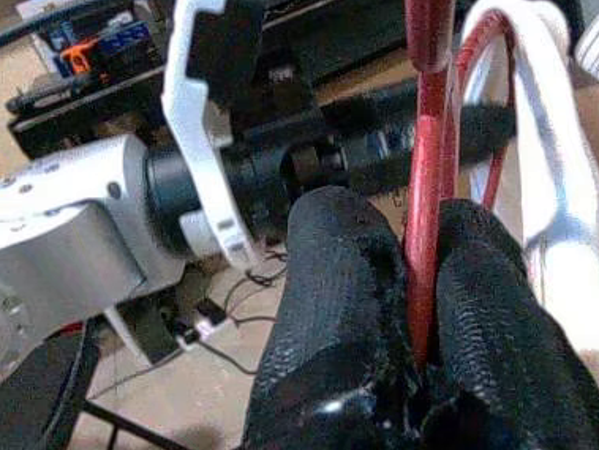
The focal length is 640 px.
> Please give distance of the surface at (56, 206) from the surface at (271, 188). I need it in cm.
Around 7 cm.
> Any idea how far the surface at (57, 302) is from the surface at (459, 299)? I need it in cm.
Around 19 cm.
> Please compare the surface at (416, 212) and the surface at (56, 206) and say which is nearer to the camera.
The surface at (416, 212).
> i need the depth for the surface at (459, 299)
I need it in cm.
Around 7 cm.
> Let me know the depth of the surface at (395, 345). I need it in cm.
Around 6 cm.
